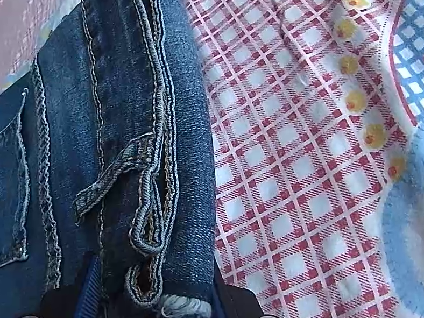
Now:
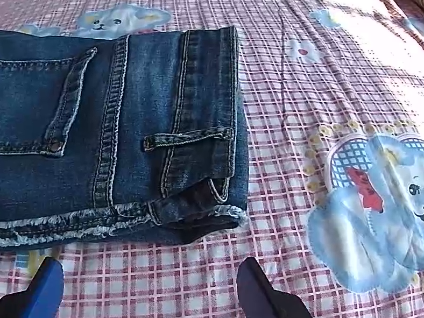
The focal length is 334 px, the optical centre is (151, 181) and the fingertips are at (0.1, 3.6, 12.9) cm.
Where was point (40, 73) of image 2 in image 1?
[3, 147]
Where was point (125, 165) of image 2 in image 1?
[67, 256]
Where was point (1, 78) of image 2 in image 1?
out of view
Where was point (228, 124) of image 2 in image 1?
[149, 121]
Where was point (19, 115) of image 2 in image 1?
out of view
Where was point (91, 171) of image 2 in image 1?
[46, 277]
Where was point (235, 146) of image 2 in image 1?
[175, 156]
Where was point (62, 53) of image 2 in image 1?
[10, 111]
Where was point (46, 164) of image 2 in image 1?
[22, 271]
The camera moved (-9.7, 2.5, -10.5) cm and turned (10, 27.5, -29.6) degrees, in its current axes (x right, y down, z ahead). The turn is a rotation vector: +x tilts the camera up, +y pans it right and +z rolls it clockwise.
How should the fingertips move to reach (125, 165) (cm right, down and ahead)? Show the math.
Match in image 1: (67, 256)
Lens distortion: small
With the camera's turn undone = (67, 256) rotated by (-10, -27.5, 29.6) degrees = (-210, 230)
Disparity in x = -210 - 125 = -335 px
Pixels from centre = -210 - 151 = -361 px
Depth = (focal length * move right - pixels from centre * move ahead) / disparity = (334 * (-9.7) - (-361) * (-10.5)) / (-335) = (-3239.8 - 3790.5) / (-335) = -7030.3 / (-335) = 21.0 cm
Right of the camera = (x - centre x) * depth / focal length = (125 - 151) * 21.0 / 334 = -1.6 cm
Down from the camera = (y - centre y) * depth / focal length = (165 - 181) * 21.0 / 334 = -1.0 cm
Offset = (right, down, depth) - fingertips = (-1.6, -1.0, 21.0) - (0.1, 3.6, 12.9) = (-1.7, -4.6, 8.1) cm
Between the fingers? no
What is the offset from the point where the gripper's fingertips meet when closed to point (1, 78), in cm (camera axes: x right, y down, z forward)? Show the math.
Match in image 1: out of view, so can't triangulate
Depth by eye: about 26.7 cm
Right of the camera: about -13.4 cm
Down from the camera: about -9.2 cm
Offset = (right, down, depth) - fingertips = (-13.4, -9.2, 26.7) - (0.1, 3.6, 12.9) = (-13.5, -12.8, 13.8) cm
Between the fingers? no
